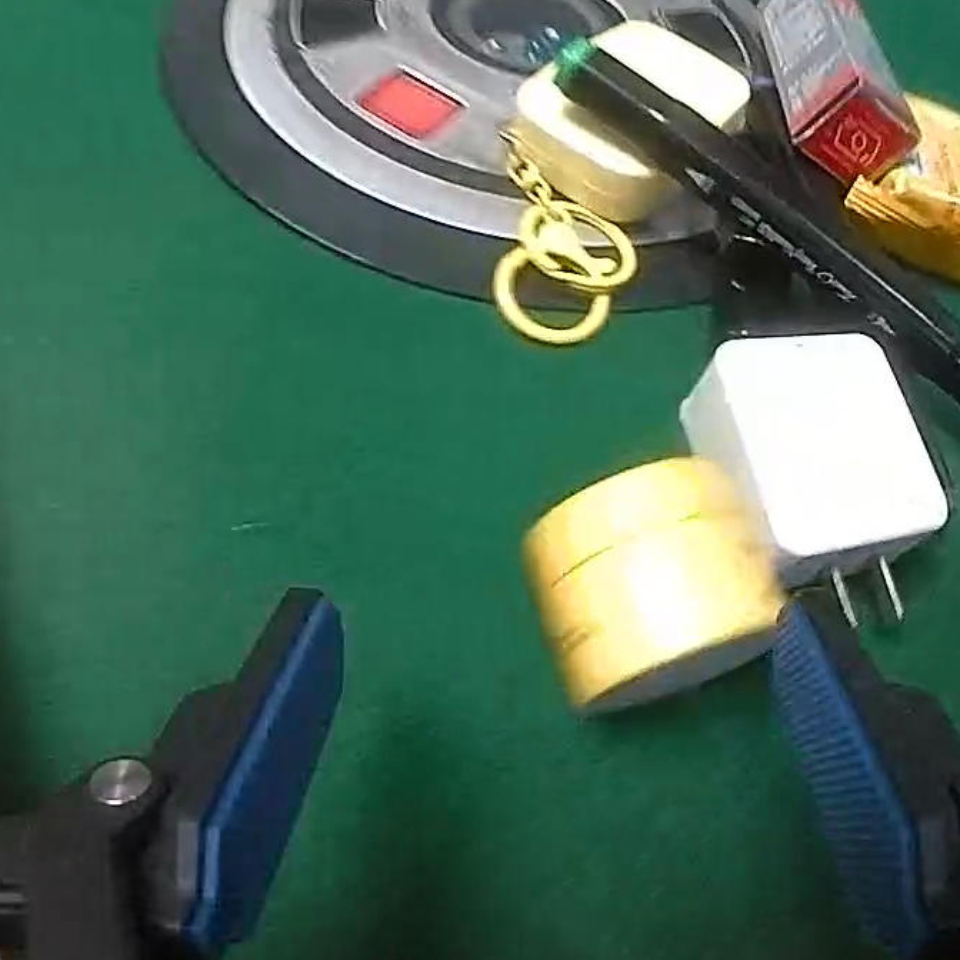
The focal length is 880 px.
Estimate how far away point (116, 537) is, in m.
0.151
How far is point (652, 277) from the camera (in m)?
0.217
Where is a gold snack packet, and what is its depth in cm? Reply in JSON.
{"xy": [950, 186], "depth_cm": 22.9}
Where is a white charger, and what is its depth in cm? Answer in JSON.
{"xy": [815, 457], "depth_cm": 16.5}
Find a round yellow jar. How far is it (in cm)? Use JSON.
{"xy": [650, 586], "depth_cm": 13.4}
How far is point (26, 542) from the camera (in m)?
0.145
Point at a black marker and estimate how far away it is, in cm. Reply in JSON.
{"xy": [793, 229], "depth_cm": 19.8}
